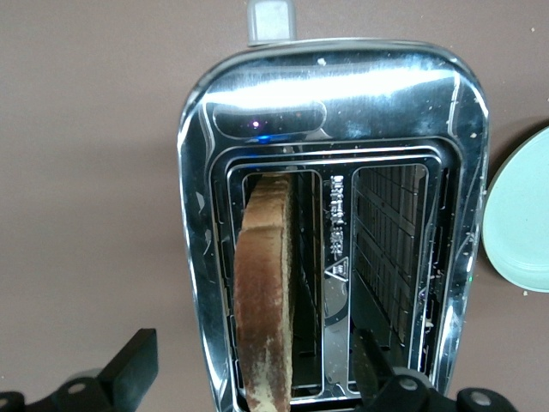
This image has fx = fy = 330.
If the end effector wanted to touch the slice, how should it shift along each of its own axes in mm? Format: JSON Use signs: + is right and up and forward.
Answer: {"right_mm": 5, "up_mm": 28, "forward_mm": -39}
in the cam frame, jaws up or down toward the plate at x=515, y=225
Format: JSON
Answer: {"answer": "up"}
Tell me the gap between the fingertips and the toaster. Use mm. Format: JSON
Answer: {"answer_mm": 115}
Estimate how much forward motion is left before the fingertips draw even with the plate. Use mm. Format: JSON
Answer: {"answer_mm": 205}
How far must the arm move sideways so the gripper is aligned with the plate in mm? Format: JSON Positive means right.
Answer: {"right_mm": 275}
